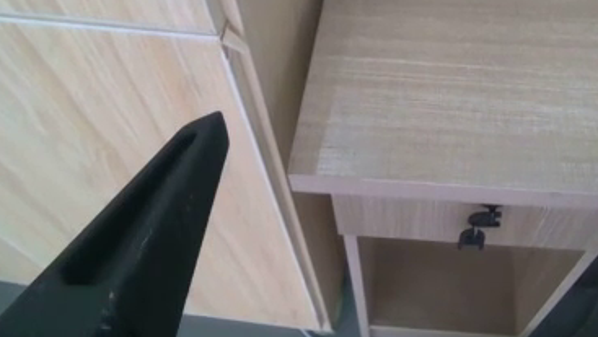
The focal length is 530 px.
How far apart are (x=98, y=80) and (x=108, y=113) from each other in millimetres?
45

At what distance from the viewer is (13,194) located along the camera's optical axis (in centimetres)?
71.2

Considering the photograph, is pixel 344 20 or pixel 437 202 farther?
pixel 344 20

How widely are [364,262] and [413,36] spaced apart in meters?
0.333

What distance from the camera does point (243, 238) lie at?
68.5 centimetres

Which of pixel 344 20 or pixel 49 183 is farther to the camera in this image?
pixel 49 183

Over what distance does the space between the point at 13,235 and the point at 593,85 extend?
2.592ft

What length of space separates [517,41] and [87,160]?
0.446m

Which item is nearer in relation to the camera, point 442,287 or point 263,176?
point 263,176

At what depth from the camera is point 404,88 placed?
0.480 m

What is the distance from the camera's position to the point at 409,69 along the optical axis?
1.612 ft

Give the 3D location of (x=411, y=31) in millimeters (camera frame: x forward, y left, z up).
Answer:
(517, -109, 133)

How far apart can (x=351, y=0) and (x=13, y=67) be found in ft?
0.995

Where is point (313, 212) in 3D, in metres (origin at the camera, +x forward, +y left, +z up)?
(0.710, -0.020, -0.058)

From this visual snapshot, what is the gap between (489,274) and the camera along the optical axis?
38.15 inches

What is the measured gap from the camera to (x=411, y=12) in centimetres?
53.1

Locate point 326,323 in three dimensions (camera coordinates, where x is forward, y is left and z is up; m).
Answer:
(0.997, -0.052, -0.281)

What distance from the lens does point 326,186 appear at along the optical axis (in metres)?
0.452

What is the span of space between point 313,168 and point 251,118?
0.071 m

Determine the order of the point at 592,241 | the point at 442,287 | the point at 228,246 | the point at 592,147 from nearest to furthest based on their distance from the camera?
the point at 592,147 → the point at 592,241 → the point at 228,246 → the point at 442,287

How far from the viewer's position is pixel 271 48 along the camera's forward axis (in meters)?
0.470

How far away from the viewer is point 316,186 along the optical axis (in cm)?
45.4

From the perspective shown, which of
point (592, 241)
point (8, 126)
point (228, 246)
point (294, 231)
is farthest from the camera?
point (228, 246)
